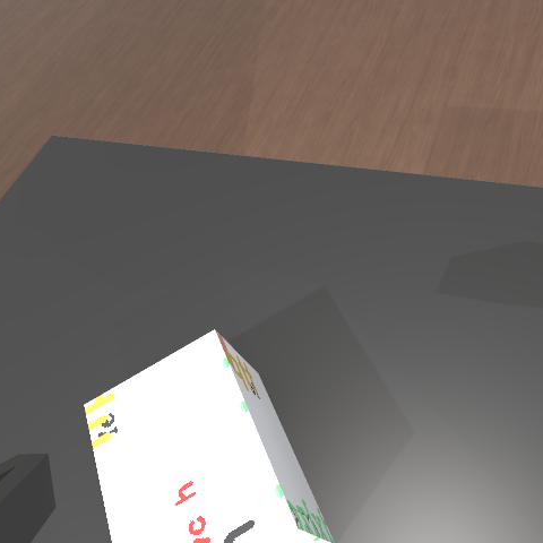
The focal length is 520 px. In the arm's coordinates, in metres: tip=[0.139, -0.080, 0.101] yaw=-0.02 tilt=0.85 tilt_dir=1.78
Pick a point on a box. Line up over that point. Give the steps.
Box: pixel (199, 455)
Where the gripper would land if lowered vertically: (402, 538)
Offset right in the picture ≈ -0.051 m
Offset up in the picture ≈ 0.019 m
Picture right, in the arm's axes = (cos(yaw), sin(yaw)) = (cos(-0.02), sin(-0.02)) = (1.000, -0.020)
Picture up, in the arm's axes = (-sin(yaw), cos(yaw)) = (0.020, 1.000)
Move = offset right × picture right + offset up × picture up = -0.051 × (1.000, -0.020) + 0.019 × (0.020, 1.000) = (-0.051, 0.020) m
Target = tip + move = (0.139, -0.080) + (-0.051, 0.020) = (0.088, -0.060) m
Length of the move = √((-0.051)² + 0.020²) = 0.055 m
Already lined up (within 0.02 m)? 0.055 ≥ 0.02, so no
